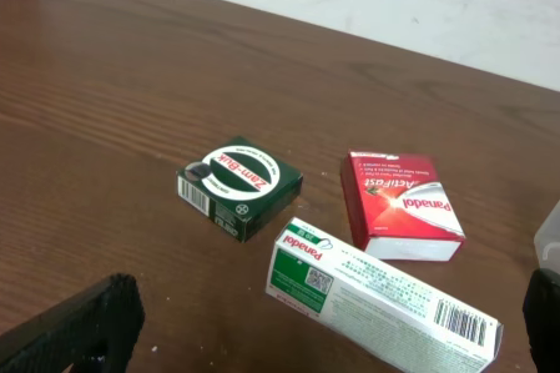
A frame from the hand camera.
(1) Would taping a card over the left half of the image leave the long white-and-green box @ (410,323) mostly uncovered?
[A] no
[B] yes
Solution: B
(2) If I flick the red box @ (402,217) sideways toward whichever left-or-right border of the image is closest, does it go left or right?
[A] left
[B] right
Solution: B
